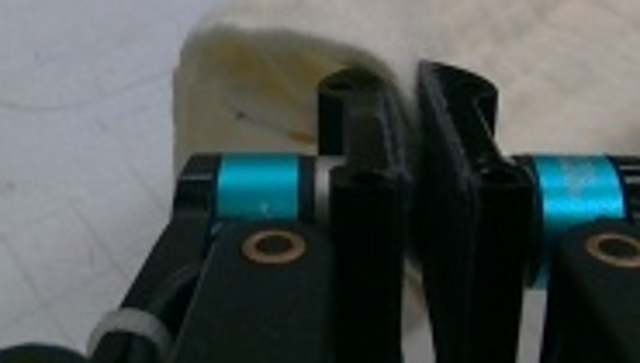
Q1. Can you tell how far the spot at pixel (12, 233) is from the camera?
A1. 200 millimeters

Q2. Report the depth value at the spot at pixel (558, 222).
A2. 79 millimeters

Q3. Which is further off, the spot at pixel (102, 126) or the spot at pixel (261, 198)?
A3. The spot at pixel (102, 126)

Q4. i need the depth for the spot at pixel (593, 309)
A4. 65 millimeters

